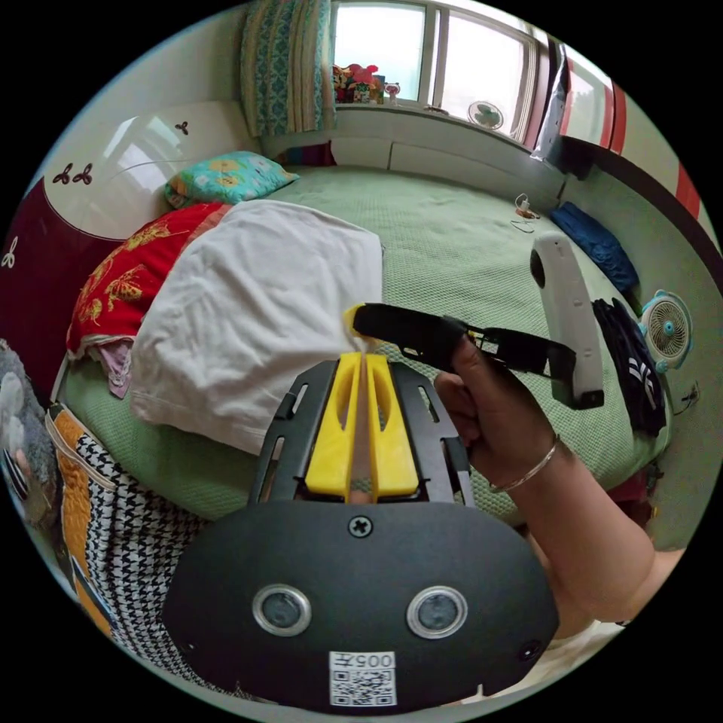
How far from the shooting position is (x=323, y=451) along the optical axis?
0.072 m

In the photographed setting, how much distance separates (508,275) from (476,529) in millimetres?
569

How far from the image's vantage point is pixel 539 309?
0.370 meters

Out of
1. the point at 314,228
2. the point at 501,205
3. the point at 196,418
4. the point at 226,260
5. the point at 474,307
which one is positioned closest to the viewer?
the point at 196,418

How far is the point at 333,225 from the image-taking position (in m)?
0.288

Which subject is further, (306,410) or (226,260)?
(226,260)

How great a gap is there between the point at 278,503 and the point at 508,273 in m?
0.608

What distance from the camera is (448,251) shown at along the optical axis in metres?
0.449

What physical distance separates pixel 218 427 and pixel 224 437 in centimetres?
1.4

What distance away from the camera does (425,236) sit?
0.479 metres

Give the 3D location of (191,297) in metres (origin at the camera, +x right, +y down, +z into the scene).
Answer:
(-0.201, -0.079, 0.188)

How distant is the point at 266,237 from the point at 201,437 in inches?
11.49

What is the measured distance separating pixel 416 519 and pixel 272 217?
380mm

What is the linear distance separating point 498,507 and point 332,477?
27.2cm

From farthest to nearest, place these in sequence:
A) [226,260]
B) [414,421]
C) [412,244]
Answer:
[412,244], [226,260], [414,421]

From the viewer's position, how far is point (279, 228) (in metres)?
0.255

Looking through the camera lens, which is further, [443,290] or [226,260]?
[443,290]

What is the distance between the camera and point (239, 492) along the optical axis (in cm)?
21.1

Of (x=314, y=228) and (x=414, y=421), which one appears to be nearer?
(x=414, y=421)

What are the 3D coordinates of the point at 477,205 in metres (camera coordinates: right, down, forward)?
(0.562, -0.800, 0.782)

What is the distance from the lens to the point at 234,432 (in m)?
0.189

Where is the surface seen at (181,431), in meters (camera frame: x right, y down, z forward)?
(-0.271, 0.096, 0.231)

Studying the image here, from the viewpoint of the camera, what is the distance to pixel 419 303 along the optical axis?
35.3cm
